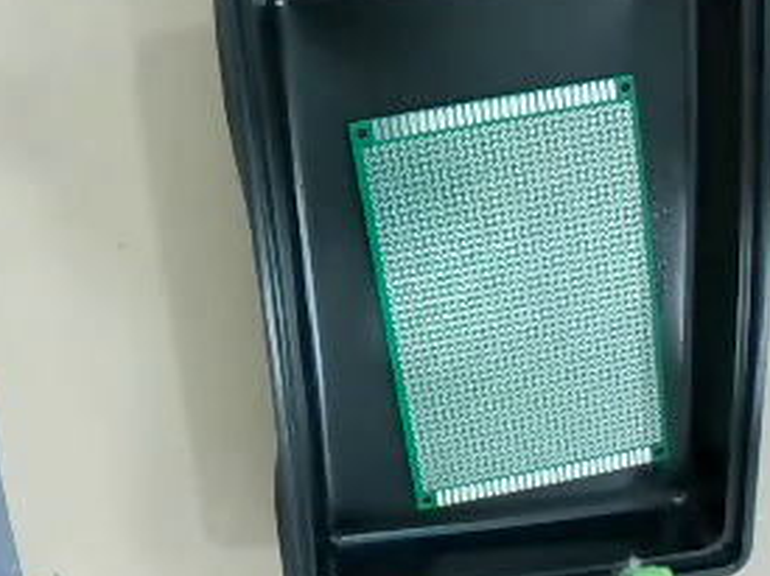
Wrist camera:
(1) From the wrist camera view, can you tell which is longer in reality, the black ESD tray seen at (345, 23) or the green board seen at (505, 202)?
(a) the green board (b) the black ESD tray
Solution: (b)
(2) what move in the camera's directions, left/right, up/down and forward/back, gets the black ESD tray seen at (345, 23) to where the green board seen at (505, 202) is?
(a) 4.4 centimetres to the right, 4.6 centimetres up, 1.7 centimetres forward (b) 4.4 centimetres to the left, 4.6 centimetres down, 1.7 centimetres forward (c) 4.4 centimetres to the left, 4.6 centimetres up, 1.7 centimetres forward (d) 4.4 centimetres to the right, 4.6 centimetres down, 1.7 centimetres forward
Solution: (d)
